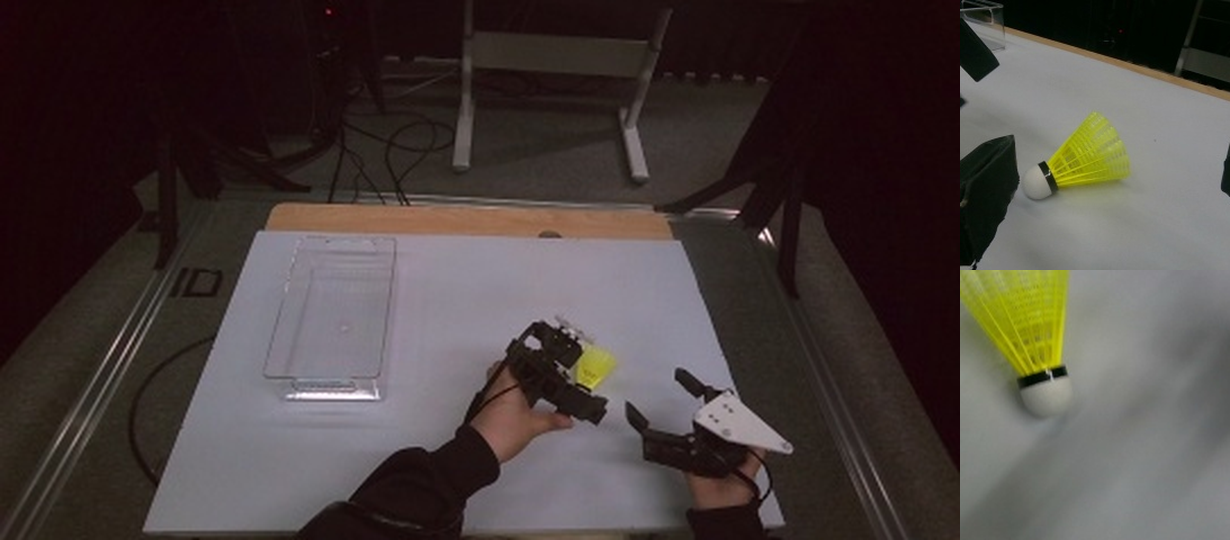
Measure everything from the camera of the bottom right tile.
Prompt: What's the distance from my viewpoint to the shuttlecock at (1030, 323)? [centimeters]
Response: 15.5 centimeters

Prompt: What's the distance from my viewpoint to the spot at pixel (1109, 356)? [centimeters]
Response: 20.8 centimeters

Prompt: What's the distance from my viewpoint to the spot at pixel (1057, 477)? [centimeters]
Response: 17.8 centimeters

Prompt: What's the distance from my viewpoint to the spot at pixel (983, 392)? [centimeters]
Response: 17.7 centimeters

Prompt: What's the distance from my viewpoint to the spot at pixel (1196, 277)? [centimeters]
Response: 24.7 centimeters

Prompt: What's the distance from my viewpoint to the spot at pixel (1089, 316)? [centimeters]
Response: 21.2 centimeters

